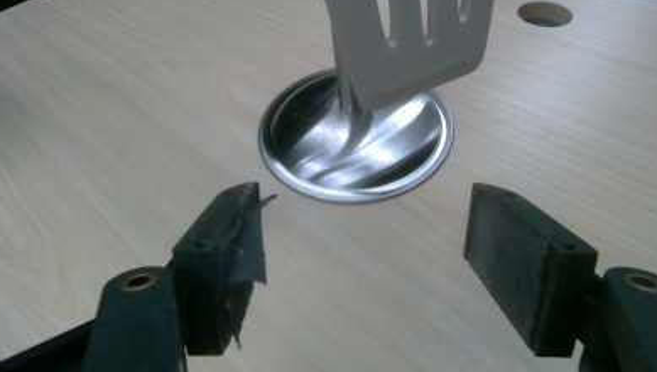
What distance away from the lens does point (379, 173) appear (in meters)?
0.251

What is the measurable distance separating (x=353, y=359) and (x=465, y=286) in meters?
0.073

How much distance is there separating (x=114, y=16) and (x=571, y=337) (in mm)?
526

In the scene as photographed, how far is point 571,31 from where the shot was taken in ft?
1.096

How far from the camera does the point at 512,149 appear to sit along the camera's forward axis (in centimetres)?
25.8

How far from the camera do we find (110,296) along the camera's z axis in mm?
61

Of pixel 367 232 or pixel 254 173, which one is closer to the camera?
pixel 367 232

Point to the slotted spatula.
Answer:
(407,38)

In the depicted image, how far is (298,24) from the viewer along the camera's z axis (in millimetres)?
381

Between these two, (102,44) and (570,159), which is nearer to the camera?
(570,159)

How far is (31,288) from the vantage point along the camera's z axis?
230mm

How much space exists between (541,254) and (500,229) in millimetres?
15

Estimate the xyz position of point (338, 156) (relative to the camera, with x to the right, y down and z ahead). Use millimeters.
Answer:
(7, -21, 263)

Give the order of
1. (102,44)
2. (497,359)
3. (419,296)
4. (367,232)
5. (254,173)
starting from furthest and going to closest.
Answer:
(102,44)
(254,173)
(367,232)
(419,296)
(497,359)

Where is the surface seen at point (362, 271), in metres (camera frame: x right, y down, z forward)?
(0.020, 0.050, 0.216)

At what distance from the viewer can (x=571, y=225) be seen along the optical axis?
22.0 cm

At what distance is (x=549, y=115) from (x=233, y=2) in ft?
1.159

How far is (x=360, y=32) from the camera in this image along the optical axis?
5.41 inches
